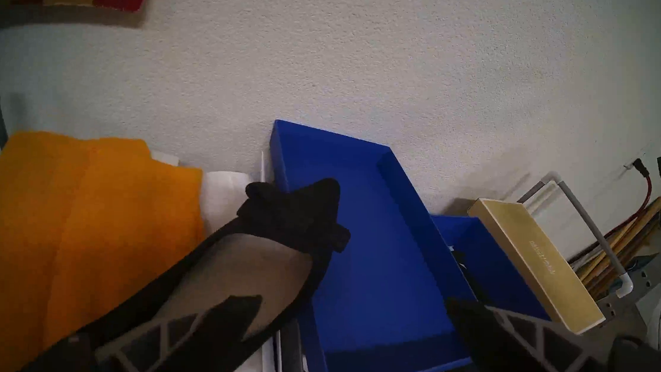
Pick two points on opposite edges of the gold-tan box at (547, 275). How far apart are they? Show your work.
Real size ≈ 28.1 cm
Edge pixels: (487, 199), (589, 328)
Size in pixels = √((589 - 487)² + (328 - 199)²) = 164 px
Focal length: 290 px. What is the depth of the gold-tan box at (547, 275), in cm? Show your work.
Distance from the camera = focal length × real size / size in pixels = 290 × 28.1 / 164 = 49.7 cm
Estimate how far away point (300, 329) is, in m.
0.204
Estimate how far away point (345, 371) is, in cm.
20.8
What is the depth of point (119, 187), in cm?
20.2
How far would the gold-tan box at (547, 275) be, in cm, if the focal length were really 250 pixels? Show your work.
Distance from the camera = focal length × real size / size in pixels = 250 × 28.1 / 164 = 42.8 cm
